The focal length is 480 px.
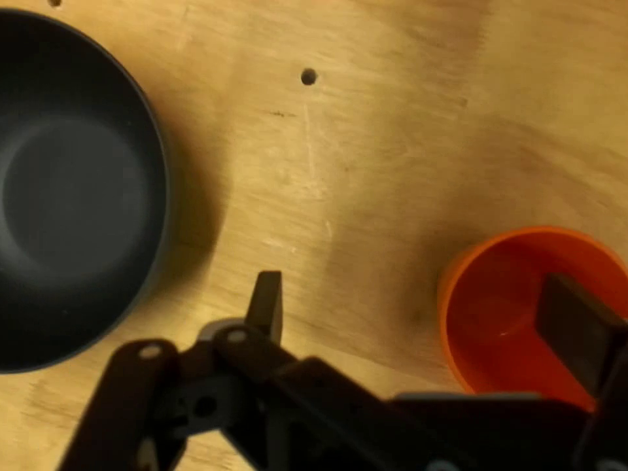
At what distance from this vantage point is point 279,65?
0.278 meters

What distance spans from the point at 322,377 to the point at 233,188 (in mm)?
206

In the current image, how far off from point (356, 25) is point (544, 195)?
5.62 inches

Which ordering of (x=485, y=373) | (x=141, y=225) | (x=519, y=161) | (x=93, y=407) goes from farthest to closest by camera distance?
(x=141, y=225), (x=519, y=161), (x=485, y=373), (x=93, y=407)

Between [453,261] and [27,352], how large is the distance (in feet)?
0.743

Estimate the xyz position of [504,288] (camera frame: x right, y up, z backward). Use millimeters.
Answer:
(107, -30, -267)

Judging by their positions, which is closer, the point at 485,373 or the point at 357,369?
the point at 485,373

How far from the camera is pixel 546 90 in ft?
0.859

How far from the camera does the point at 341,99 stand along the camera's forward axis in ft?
0.902

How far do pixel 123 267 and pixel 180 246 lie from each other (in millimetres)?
35

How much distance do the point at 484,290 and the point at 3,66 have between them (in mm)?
290

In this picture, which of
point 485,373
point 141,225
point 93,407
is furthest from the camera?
point 141,225

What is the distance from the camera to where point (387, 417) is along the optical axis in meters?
0.080

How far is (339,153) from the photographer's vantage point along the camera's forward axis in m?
0.276

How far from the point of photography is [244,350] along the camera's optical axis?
0.109m

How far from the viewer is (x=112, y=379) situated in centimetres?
9.9

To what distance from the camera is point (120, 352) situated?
4.24 inches

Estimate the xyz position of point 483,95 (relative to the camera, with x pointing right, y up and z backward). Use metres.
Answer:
(0.095, 0.078, -0.266)

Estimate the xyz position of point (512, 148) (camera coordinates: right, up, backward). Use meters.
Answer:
(0.111, 0.048, -0.265)

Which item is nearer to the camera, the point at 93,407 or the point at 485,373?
the point at 93,407

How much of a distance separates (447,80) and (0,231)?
0.911ft

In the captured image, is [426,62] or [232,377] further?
[426,62]

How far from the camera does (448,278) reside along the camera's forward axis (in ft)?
0.768
